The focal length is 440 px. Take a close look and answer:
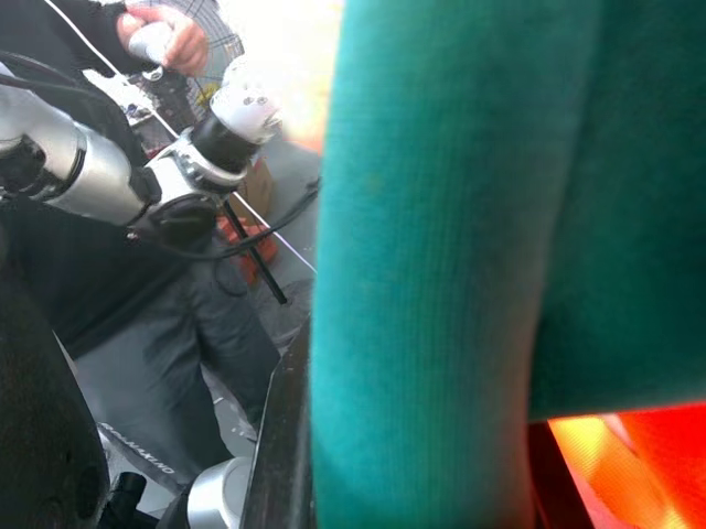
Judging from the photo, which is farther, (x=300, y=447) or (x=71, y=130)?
(x=71, y=130)

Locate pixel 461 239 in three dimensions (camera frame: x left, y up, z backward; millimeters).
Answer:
(-16, 4, -63)

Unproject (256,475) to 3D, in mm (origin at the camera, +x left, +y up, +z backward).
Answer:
(15, -34, -70)

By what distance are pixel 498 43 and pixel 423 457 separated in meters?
0.06

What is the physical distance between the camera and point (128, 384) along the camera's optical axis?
25.49 inches

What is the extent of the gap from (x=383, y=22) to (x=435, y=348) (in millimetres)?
47

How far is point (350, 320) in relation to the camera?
65 millimetres

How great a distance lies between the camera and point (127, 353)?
2.091 ft

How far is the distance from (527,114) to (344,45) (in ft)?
0.09

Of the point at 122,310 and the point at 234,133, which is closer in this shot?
the point at 234,133

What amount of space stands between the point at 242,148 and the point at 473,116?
1.094ft

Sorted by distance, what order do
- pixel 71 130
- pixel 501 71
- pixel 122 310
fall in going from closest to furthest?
pixel 501 71 < pixel 71 130 < pixel 122 310

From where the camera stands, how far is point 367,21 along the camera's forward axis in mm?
61

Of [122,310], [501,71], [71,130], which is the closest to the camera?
[501,71]

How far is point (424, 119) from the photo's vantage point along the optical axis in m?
0.06

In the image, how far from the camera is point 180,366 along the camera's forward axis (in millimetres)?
694

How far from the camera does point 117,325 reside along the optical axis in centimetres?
62.3

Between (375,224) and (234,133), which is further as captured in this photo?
(234,133)

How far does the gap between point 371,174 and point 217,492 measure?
0.42 metres

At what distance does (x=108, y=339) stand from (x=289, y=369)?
25.30 inches

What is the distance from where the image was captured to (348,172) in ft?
0.21

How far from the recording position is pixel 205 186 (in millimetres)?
381

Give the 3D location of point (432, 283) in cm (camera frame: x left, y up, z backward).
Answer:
(-1.2, -0.3, -6.2)
